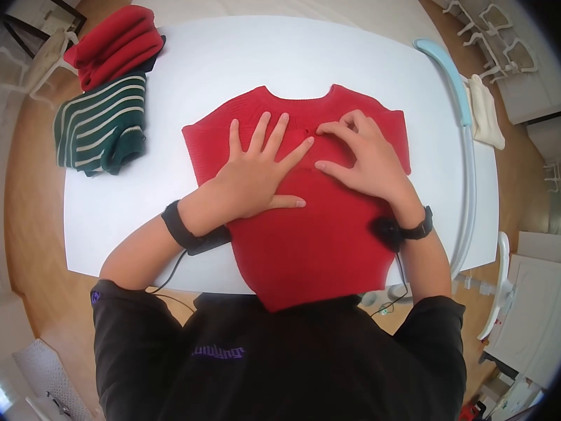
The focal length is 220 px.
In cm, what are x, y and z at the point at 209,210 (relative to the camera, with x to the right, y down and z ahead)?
(-8.4, 0.0, 24.7)

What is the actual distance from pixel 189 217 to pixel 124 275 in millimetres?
167

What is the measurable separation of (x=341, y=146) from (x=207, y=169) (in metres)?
0.220

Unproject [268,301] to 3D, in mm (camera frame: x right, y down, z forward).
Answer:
(-17, 150, 333)

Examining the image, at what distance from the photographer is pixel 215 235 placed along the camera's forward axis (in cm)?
29.0

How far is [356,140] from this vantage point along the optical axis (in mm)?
299

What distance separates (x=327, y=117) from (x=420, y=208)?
216 mm

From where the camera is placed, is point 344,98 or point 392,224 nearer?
point 392,224

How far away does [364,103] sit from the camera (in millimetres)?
348

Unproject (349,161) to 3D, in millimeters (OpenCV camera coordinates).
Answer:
(116, -81, 343)

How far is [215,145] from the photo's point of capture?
31.3cm

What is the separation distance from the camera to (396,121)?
0.341 metres

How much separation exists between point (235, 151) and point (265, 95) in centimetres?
12.3

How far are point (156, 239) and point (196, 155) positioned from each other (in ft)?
0.461

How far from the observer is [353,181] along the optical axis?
308 mm

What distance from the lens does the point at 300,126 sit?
13.56 inches

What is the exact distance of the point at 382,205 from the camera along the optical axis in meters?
0.361

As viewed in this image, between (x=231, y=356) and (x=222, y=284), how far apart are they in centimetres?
47.2

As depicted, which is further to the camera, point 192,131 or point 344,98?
point 344,98

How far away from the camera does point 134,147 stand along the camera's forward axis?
289 mm
